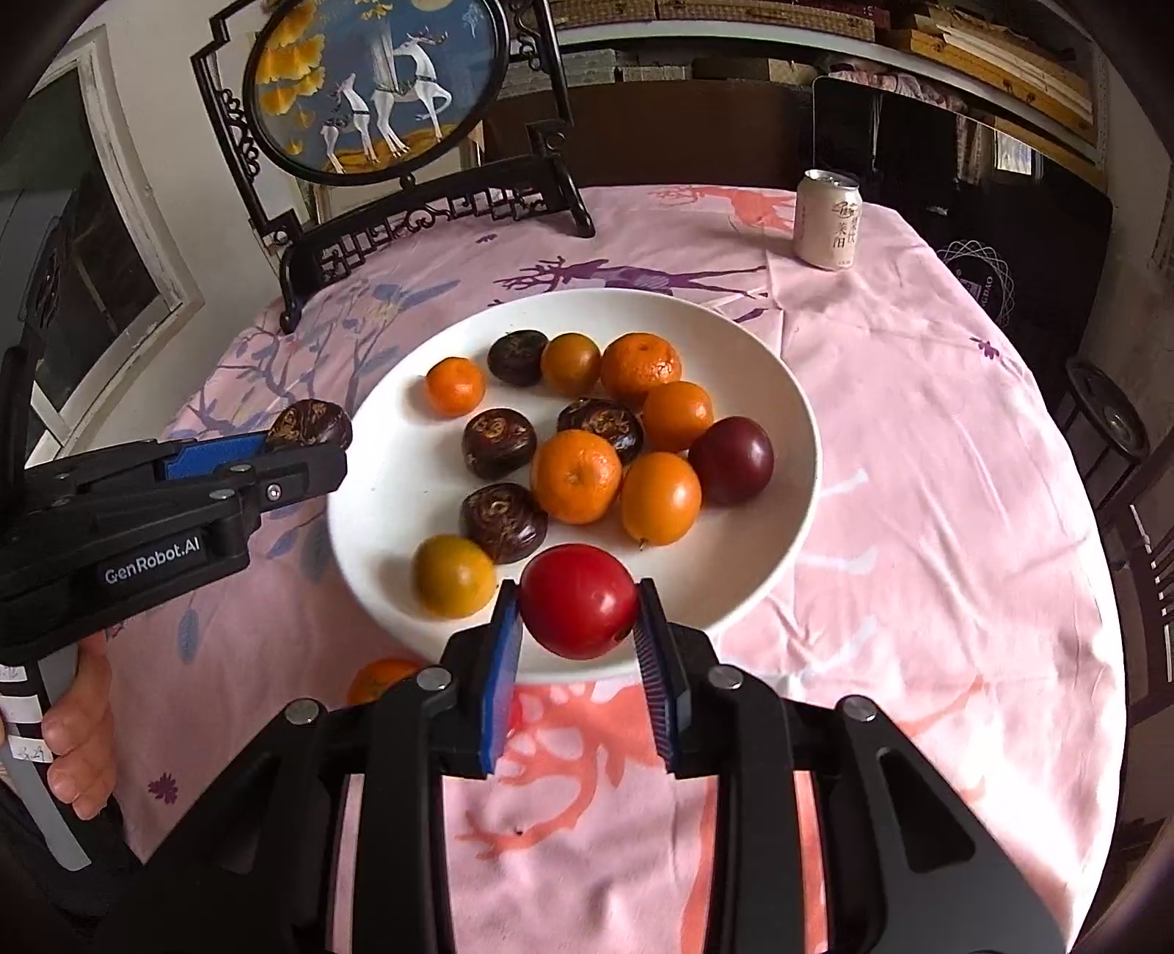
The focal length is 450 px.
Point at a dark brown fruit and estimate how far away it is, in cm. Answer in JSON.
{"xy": [499, 442], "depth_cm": 22.8}
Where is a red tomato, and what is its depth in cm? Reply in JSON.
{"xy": [577, 594], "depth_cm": 10.5}
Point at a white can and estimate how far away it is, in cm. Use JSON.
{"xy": [829, 203], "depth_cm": 29.8}
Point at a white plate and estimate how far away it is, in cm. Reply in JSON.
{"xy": [405, 485], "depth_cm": 24.3}
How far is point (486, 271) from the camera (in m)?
0.411
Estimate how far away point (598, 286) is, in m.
0.352
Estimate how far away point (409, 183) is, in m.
0.414
